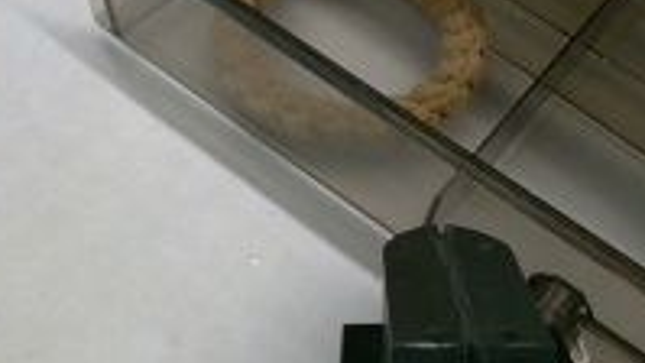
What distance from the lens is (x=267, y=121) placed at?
0.131m

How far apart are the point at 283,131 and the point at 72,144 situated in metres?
0.038

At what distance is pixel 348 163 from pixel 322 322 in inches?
1.06

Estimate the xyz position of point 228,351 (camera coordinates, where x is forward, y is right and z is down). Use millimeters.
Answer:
(113, -15, 27)

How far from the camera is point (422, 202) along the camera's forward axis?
0.097 meters

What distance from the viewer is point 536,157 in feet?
0.455

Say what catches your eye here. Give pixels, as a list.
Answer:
- clear knob-like handle (572, 316)
- pulled-out drawer (345, 95)
- tan woven rope ring (377, 11)

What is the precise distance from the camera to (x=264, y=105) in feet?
0.422

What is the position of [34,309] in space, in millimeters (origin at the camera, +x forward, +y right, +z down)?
(115, -46, 21)

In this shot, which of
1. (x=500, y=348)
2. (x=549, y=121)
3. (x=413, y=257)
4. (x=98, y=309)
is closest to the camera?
(x=500, y=348)

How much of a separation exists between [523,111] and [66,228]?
8.9 centimetres

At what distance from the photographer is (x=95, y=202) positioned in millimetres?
127

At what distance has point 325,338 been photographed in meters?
0.115

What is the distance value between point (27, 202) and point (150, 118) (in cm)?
2.7

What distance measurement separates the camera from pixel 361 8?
0.517ft

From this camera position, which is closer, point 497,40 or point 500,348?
point 500,348

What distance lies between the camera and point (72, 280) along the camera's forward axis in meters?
0.118

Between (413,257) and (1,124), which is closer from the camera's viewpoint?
(413,257)
